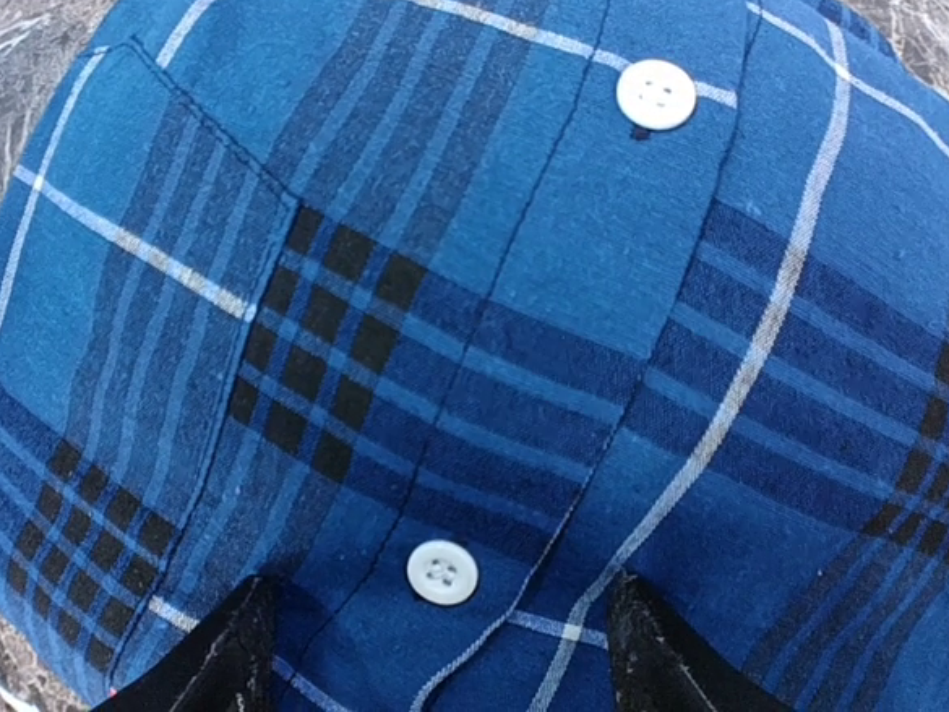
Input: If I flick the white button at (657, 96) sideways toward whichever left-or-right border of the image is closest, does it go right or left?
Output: right
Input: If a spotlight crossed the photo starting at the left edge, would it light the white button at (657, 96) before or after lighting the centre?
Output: after
